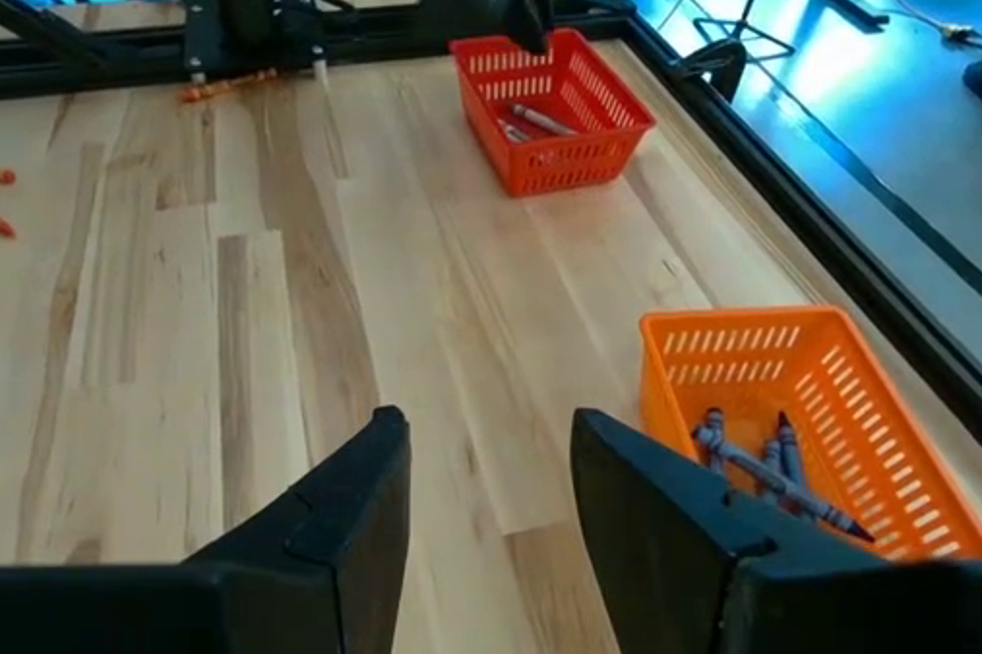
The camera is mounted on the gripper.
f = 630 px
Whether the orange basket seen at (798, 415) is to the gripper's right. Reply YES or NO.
YES
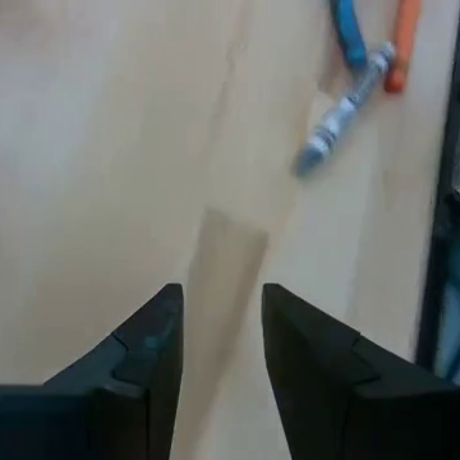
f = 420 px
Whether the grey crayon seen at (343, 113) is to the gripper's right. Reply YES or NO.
YES
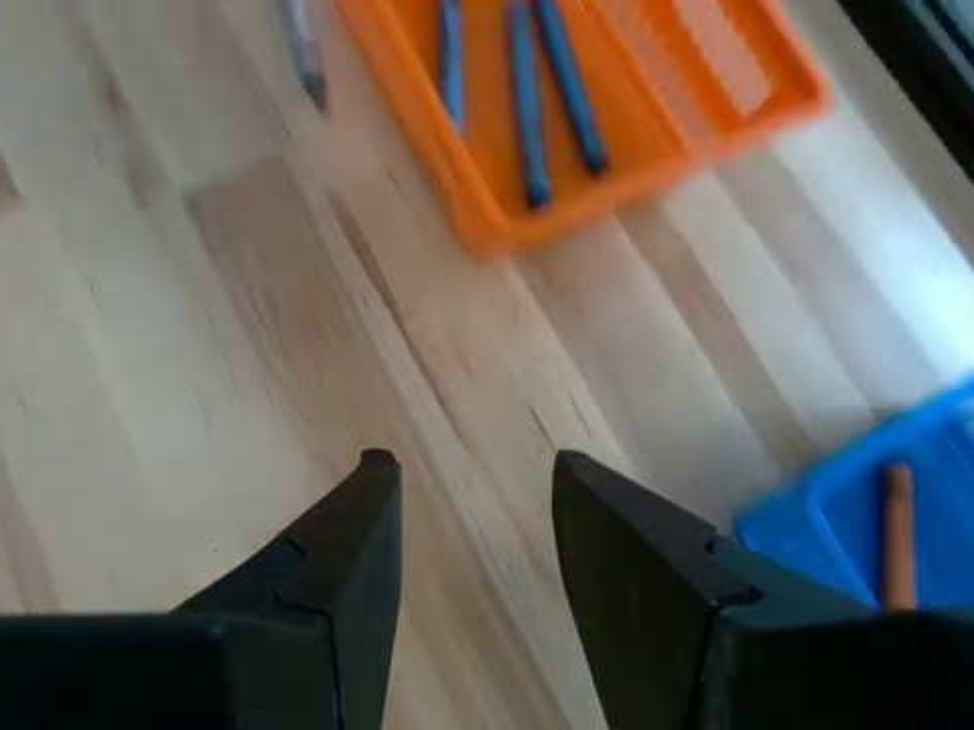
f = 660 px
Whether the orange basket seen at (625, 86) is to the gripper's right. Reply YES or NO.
YES
